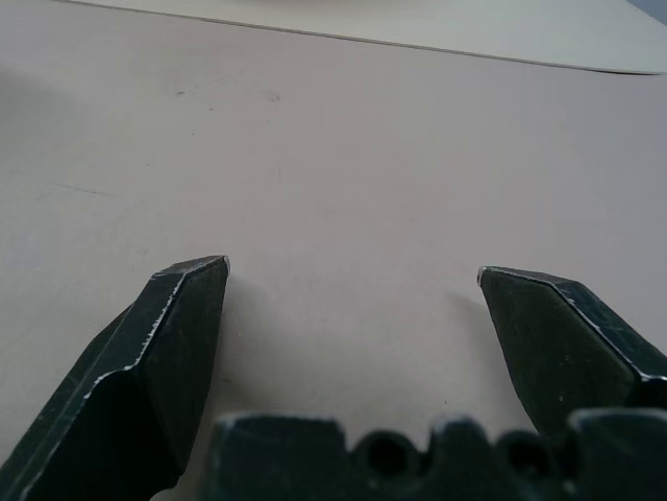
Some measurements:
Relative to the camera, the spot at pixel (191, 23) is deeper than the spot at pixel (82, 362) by 14.7 centimetres.
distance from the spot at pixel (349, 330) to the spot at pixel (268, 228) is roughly 4.2 centimetres
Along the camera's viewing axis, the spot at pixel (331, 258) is 12.1 centimetres out.
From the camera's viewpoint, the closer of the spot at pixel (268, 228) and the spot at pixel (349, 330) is the spot at pixel (349, 330).
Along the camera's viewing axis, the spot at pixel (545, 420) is 7.4 centimetres out.
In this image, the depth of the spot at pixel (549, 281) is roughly 7.5 centimetres.
